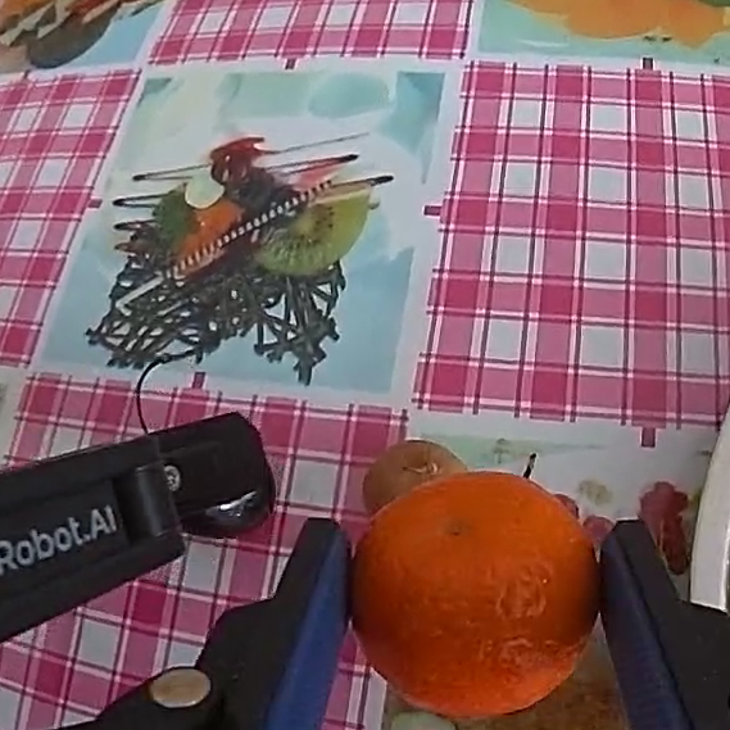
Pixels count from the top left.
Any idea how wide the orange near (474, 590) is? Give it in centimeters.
About 3.8 centimeters.
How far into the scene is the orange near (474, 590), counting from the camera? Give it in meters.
About 0.110 meters.
